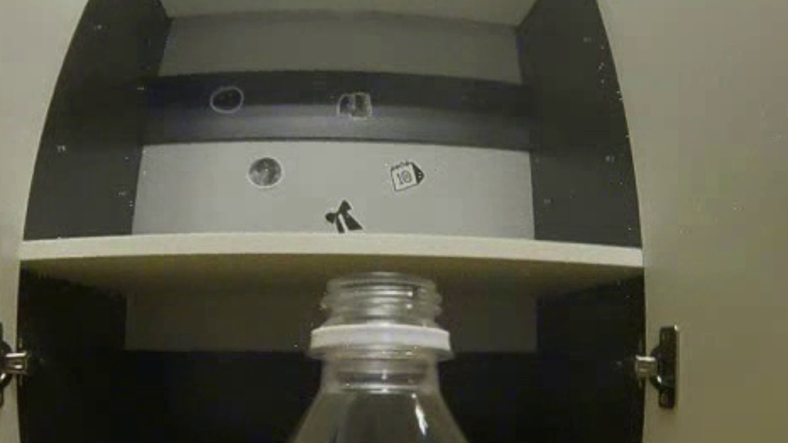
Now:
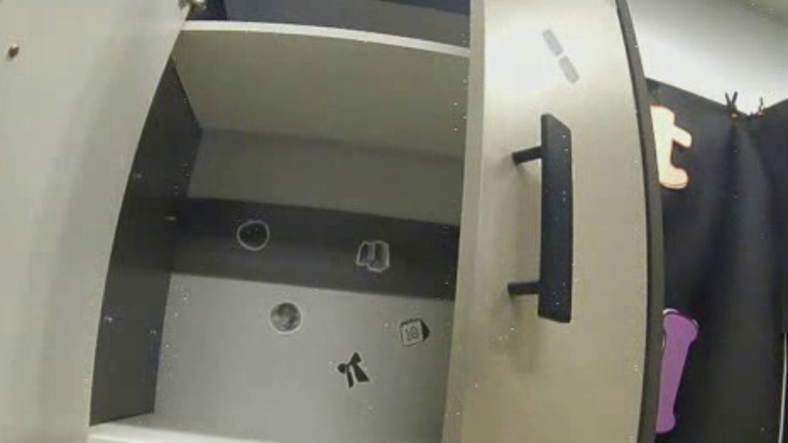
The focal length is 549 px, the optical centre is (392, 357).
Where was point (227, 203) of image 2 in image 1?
[198, 77]
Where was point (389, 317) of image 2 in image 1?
[378, 162]
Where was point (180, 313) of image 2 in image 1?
[152, 179]
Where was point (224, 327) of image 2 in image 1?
[199, 187]
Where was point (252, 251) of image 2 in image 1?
[226, 114]
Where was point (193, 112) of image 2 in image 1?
out of view
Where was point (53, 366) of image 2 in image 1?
out of view
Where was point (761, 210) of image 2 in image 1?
hidden
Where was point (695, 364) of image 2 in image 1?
hidden
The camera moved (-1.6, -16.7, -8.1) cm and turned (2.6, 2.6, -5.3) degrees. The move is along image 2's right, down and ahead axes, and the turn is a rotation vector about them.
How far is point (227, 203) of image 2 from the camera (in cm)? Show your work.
In image 1: (198, 77)
Lens distortion: too large to triangulate
Depth by eye ≈ 64.7 cm
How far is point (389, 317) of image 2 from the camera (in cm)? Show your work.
In image 1: (378, 162)
Lens distortion: too large to triangulate
Depth by eye ≈ 68.2 cm
